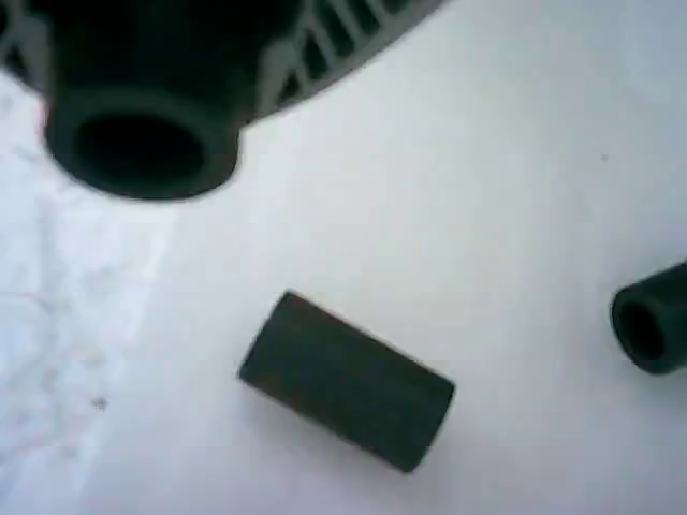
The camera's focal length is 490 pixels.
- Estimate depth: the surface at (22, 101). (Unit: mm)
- 210 millimetres.
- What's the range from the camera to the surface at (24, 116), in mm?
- 212 millimetres.
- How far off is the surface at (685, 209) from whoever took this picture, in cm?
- 22 centimetres.
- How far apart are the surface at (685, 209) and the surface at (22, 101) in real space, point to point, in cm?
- 29 centimetres.
